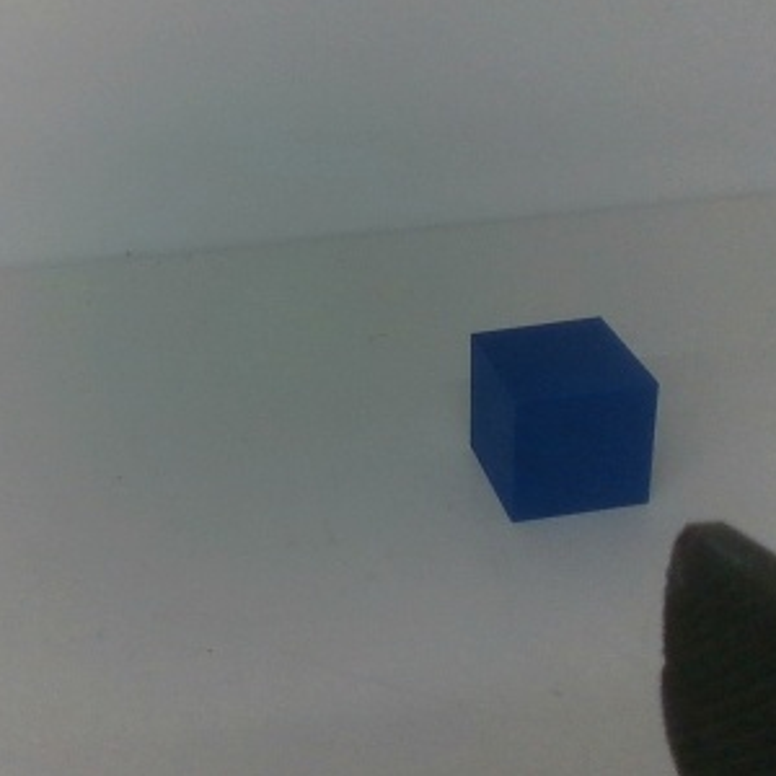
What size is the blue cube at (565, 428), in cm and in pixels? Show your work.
Actual size ≈ 6.7 cm
Edge pixels: (551, 323), (576, 510)
Size in the image = √((576 - 551)² + (510 - 323)²) = 189 px
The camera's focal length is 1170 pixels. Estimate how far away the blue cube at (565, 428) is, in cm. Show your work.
Depth = focal length × actual size / size in the image = 1170 × 6.7 / 189 = 41.5 cm
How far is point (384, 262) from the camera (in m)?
0.604
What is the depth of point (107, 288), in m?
0.602
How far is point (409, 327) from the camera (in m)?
0.541
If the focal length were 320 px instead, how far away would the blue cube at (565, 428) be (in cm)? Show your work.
Depth = focal length × actual size / size in the image = 320 × 6.7 / 189 = 11.3 cm
